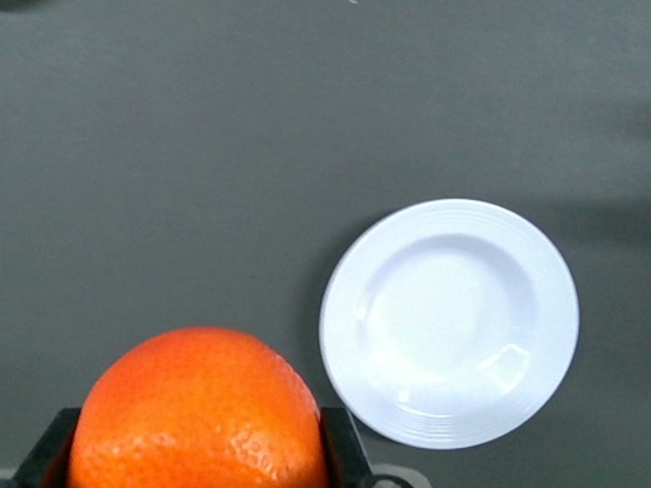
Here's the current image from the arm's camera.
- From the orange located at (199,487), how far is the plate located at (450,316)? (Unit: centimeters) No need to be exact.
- ~43 centimeters
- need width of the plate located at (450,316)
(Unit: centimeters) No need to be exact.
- ~22 centimeters
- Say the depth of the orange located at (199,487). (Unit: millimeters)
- ~129 millimeters
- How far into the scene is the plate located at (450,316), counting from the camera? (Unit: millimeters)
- ~515 millimeters
